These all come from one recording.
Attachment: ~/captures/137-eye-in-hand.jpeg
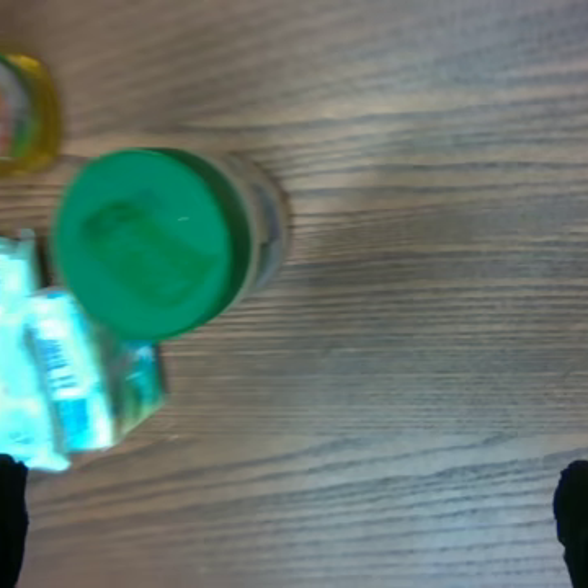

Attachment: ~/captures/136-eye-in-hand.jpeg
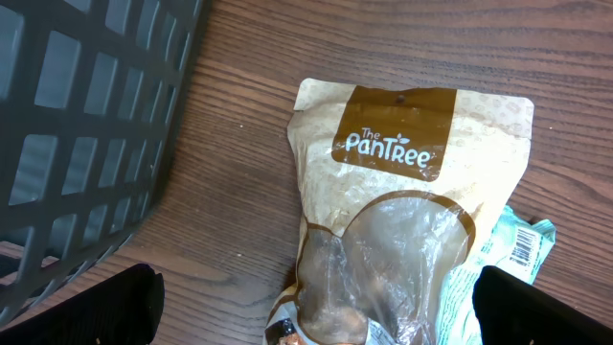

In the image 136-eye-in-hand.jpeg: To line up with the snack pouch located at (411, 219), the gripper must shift right.
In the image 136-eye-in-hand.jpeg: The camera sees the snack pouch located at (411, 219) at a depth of 19 cm.
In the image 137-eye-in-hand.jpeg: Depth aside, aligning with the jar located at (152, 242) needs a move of 5 cm to the left and 1 cm up.
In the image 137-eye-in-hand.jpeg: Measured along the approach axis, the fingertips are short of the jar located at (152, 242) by 10 cm.
